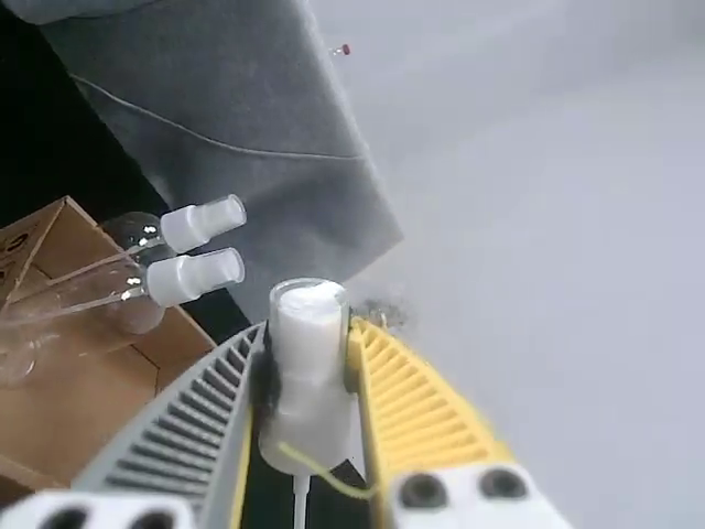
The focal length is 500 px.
[INFO] the spot at (479, 326) distance from lens: 102.8 centimetres
[INFO] farther from viewpoint the spot at (334, 271) vs the spot at (28, 333): The spot at (334, 271)
[INFO] the spot at (451, 157) depth: 131.6 centimetres
[INFO] camera depth of the spot at (617, 358): 93.7 centimetres
[INFO] depth reading for the spot at (45, 348): 29.9 centimetres
[INFO] the spot at (622, 358) camera range: 93.5 centimetres
